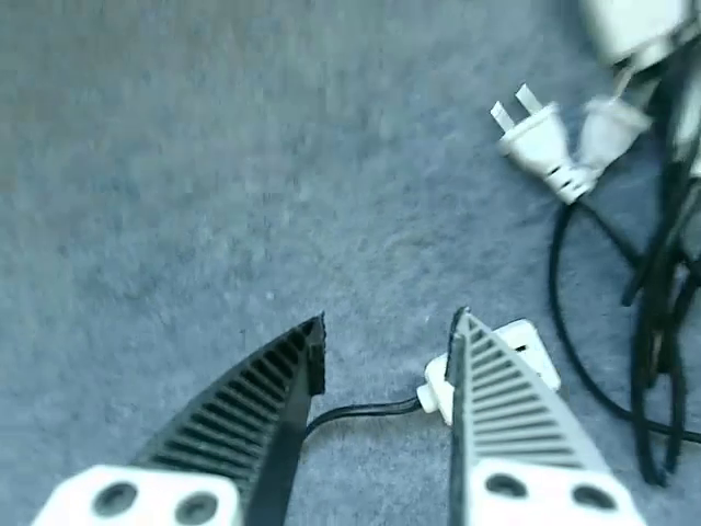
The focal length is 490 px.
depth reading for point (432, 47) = 8.8 inches
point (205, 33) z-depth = 10.0 inches
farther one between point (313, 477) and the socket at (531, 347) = point (313, 477)
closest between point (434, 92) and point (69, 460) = point (434, 92)
